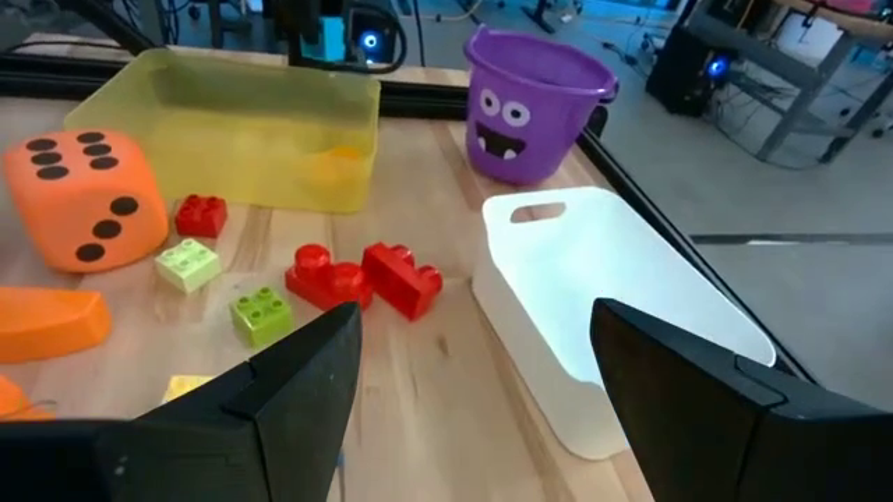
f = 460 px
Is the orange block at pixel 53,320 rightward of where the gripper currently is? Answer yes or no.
No.

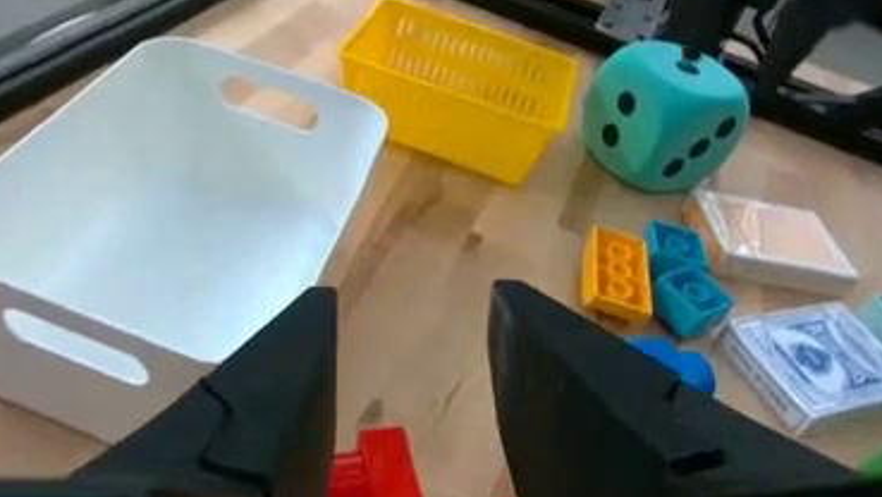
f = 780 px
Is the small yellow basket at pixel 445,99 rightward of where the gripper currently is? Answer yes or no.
Yes.

